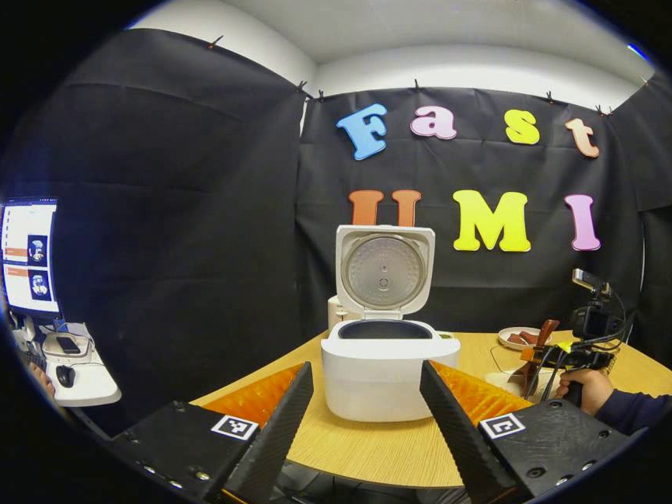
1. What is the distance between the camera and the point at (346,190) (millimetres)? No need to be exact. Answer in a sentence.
The camera sees the point at (346,190) at a depth of 1148 millimetres.
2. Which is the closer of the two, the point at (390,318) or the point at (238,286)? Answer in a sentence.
For the point at (390,318) versus the point at (238,286), closer to the camera is the point at (390,318).
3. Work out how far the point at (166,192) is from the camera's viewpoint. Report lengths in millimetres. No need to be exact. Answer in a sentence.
From where the picture was taken, the point at (166,192) is about 694 millimetres away.
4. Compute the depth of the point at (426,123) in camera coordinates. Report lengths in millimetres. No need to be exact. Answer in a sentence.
From the viewpoint of this photo, the point at (426,123) is 1034 millimetres away.
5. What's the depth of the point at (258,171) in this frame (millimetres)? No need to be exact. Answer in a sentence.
Relative to the camera, the point at (258,171) sits at a depth of 1006 millimetres.
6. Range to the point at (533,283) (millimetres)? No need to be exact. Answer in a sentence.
The z-distance from the camera to the point at (533,283) is 815 millimetres.
